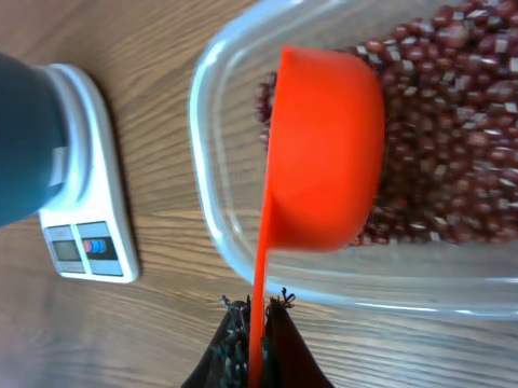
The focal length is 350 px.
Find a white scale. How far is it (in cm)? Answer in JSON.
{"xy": [85, 222], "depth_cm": 34.0}
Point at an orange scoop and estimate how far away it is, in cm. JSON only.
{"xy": [327, 116], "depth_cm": 10.2}
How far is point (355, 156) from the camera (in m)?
0.10
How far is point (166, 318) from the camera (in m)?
0.32
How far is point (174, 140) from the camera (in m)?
0.28
